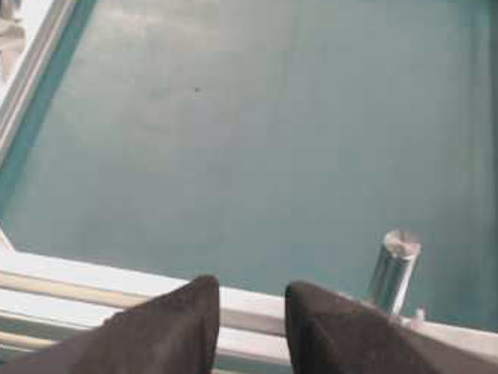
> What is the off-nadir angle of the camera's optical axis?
46°
